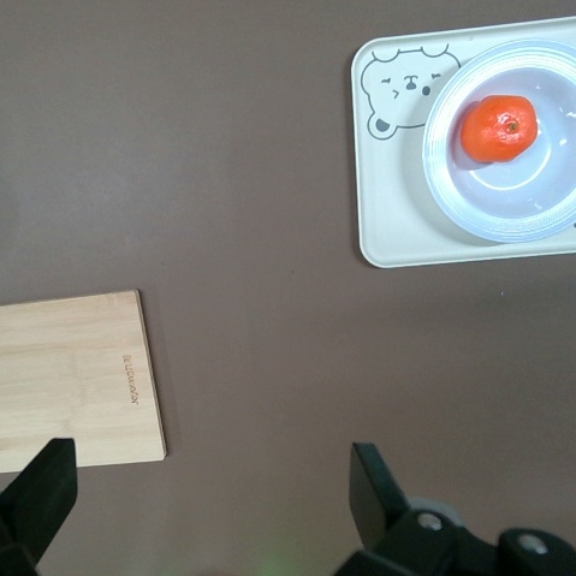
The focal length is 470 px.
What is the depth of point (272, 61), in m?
0.551
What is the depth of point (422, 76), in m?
0.543
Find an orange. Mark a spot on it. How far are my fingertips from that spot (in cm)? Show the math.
Where the fingertips would meet: pixel (213, 468), depth ~ 16.4 cm
Orange: pixel (499, 128), depth ~ 50.3 cm
Forward = object depth - fingertip depth = 50.3 - 16.4 = 33.9 cm
Right of the fingertips ~ 28.9 cm
Down from the fingertips ~ -24.1 cm
Distance = sqrt(forward**2 + right**2 + down**2) = sqrt(33.9**2 + 28.9**2 + (-24.1)**2) = 50.6 cm
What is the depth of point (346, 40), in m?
0.542
